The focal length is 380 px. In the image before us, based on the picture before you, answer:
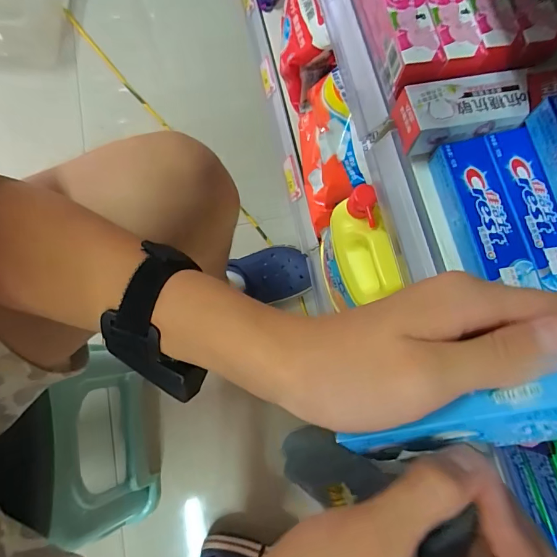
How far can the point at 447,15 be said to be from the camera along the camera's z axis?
0.334 m

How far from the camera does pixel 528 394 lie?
0.492 ft

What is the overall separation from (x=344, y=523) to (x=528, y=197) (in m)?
0.289

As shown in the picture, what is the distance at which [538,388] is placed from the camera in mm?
149

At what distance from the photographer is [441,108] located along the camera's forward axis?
325 millimetres

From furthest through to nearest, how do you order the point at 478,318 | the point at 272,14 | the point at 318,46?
1. the point at 272,14
2. the point at 318,46
3. the point at 478,318

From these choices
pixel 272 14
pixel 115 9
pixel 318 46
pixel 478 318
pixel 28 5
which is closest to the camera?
pixel 478 318

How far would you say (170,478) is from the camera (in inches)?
30.63

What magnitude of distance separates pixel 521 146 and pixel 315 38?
1.388ft

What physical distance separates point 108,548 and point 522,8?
97.7cm

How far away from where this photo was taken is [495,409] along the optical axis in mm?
154

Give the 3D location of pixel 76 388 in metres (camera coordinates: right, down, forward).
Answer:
(-0.312, 0.170, 0.589)

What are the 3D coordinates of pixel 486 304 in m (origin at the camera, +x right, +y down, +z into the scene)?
(0.087, 0.011, 0.159)

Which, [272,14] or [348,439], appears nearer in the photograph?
[348,439]

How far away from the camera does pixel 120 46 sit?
1.406 metres

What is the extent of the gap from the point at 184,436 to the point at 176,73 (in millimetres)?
1346

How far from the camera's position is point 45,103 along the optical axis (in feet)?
3.511

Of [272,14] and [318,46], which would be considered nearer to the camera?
[318,46]

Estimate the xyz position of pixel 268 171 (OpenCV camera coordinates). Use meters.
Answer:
(-0.044, -0.460, 1.639)

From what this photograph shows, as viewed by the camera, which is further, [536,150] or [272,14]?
[272,14]

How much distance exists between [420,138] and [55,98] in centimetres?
110.0

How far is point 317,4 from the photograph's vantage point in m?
0.640

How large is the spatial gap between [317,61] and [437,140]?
1.406 ft
